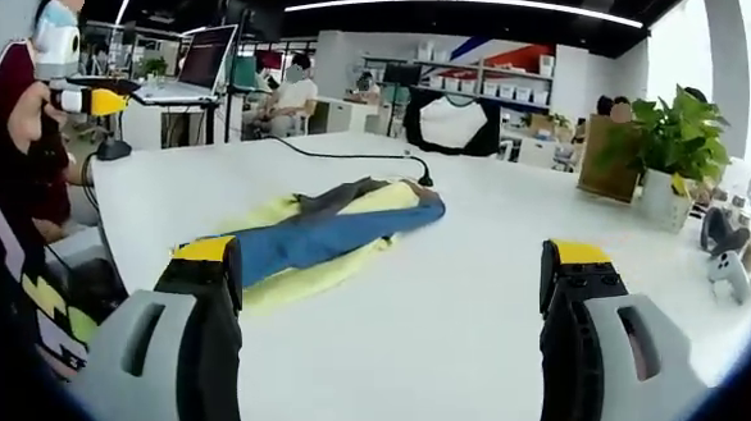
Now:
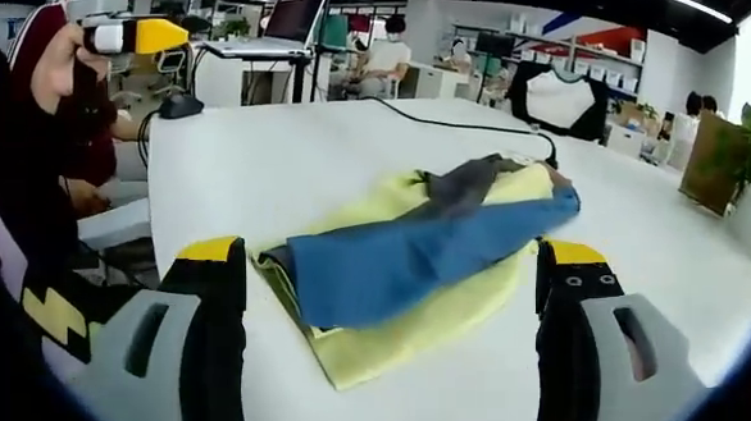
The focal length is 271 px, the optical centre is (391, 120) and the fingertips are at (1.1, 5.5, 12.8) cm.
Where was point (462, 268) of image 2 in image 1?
[311, 256]
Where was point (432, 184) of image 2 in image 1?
[303, 203]
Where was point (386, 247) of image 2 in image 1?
[257, 242]
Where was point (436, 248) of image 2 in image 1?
[292, 244]
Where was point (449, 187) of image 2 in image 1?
[317, 204]
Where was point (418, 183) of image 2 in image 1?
[295, 202]
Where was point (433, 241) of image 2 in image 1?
[291, 239]
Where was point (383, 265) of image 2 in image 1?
[251, 253]
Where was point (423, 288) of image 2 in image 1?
[276, 269]
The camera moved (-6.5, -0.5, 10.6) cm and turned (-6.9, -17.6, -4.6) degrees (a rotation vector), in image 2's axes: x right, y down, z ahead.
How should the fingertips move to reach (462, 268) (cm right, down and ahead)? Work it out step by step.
Same point in image 1: (311, 256)
Lens distortion: too large to triangulate
Depth ≈ 18.1 cm
Right of the camera ≈ 5.4 cm
Down from the camera ≈ 11.4 cm
From the fingertips = (right, down, depth) − fingertips = (5.4, 11.4, 18.1) − (1.1, 5.5, 12.8) = (4.3, 5.9, 5.3) cm
Between the fingers? no
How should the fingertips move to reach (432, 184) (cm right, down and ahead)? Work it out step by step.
Same point in image 1: (303, 203)
Lens distortion: too large to triangulate
Depth ≈ 31.2 cm
Right of the camera ≈ 4.8 cm
Down from the camera ≈ 7.6 cm
From the fingertips = (right, down, depth) − fingertips = (4.8, 7.6, 31.2) − (1.1, 5.5, 12.8) = (3.7, 2.1, 18.4) cm
Between the fingers? no
